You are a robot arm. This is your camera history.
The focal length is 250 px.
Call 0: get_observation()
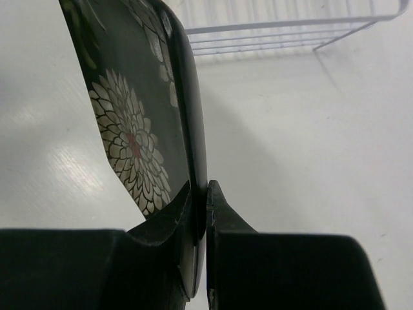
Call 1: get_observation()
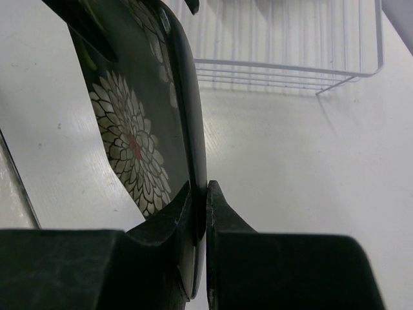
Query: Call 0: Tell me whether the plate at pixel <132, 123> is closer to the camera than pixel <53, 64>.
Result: Yep
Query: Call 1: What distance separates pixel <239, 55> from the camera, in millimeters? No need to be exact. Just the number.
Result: 439
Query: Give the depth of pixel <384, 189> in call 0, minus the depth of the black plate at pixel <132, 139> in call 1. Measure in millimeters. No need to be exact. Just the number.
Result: 142
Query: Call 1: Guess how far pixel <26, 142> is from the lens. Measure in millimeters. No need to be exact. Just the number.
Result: 400
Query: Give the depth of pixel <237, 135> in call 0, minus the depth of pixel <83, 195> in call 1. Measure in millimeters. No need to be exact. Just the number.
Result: -53
